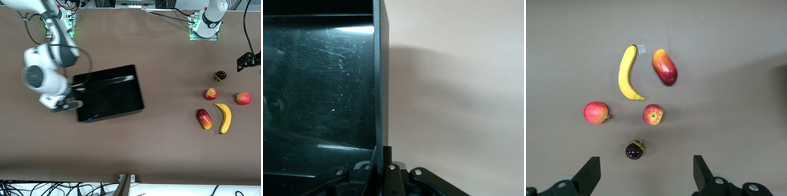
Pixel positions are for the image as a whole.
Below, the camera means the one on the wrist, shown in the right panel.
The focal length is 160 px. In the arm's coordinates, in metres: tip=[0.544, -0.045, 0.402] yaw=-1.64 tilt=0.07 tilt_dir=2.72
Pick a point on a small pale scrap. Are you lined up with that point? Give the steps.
Small pale scrap: at (642, 49)
Where the gripper would land: (657, 99)
Error right in the image ≈ -0.048 m
Error up in the image ≈ 0.174 m
Image right, in the arm's axes = (cos(yaw), sin(yaw)) = (cos(-1.64), sin(-1.64)) = (-0.069, -0.998)
Image up, in the arm's axes = (-sin(yaw), cos(yaw)) = (0.998, -0.069)
Move = error right × image right + error up × image up = -0.048 × (-0.069, -0.998) + 0.174 × (0.998, -0.069) = (0.177, 0.036) m
Goal = tip + move = (0.544, -0.045) + (0.177, 0.036) = (0.721, -0.009) m
Length of the move = √(0.177² + 0.036²) = 0.181 m
Lined up (within 0.02 m)? 0.181 ≥ 0.02, so no
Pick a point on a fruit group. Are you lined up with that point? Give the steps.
Fruit group: at (634, 151)
Where the gripper would land: (657, 99)
Error right in the image ≈ -0.084 m
Error up in the image ≈ -0.174 m
Image right, in the arm's axes = (cos(yaw), sin(yaw)) = (cos(-1.64), sin(-1.64)) = (-0.069, -0.998)
Image up, in the arm's axes = (-sin(yaw), cos(yaw)) = (0.998, -0.069)
Move = error right × image right + error up × image up = -0.084 × (-0.069, -0.998) + (-0.174) × (0.998, -0.069) = (-0.168, 0.096) m
Goal = tip + move = (0.544, -0.045) + (-0.168, 0.096) = (0.376, 0.051) m
Length of the move = √((-0.168)² + 0.096²) = 0.193 m
Lined up (within 0.02 m)? 0.193 ≥ 0.02, so no
